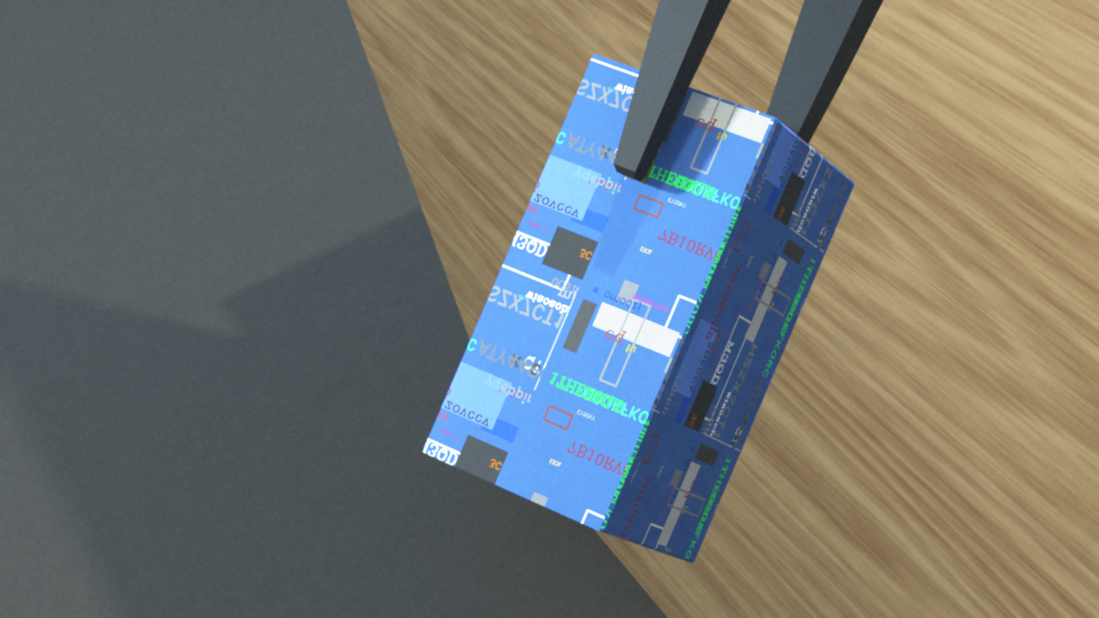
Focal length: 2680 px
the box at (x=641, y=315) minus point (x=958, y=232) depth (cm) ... -53.3
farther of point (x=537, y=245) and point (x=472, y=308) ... point (x=472, y=308)
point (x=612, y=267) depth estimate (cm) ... 74.8
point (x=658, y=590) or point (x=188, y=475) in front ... point (x=658, y=590)
